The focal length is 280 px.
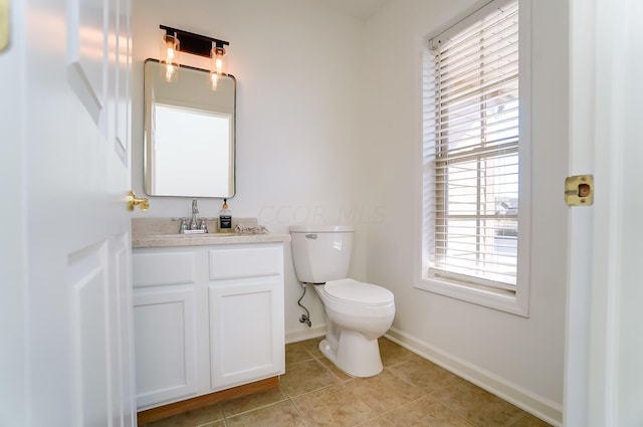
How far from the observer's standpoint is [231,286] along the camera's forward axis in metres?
1.43

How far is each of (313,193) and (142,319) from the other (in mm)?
1443

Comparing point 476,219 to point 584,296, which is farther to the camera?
point 476,219

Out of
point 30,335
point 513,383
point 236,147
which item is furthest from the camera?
point 236,147

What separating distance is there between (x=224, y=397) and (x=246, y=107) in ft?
5.97

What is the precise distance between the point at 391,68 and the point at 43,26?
93.5 inches

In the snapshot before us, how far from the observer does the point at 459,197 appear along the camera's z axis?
72.9 inches

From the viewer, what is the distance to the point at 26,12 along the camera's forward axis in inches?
8.1

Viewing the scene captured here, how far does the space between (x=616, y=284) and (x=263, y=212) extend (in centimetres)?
187

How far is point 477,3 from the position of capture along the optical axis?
1.62m

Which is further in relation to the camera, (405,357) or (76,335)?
(405,357)

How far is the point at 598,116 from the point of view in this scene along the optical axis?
1.64ft

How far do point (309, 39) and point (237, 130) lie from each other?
100cm

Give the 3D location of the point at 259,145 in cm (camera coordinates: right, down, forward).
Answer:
(-46, -51, 210)

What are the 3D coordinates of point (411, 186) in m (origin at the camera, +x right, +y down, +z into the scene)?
(0.66, -0.20, 2.07)

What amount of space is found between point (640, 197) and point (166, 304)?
61.7 inches

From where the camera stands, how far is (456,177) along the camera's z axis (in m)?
1.88

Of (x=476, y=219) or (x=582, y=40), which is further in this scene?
(x=476, y=219)

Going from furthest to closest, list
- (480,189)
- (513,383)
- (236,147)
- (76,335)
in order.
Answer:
(236,147) > (480,189) > (513,383) > (76,335)

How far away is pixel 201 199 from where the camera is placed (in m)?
1.89

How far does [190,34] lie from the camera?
1.82 metres

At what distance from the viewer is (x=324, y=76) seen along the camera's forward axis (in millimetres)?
2367

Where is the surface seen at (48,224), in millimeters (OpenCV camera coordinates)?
(-238, 10, 246)
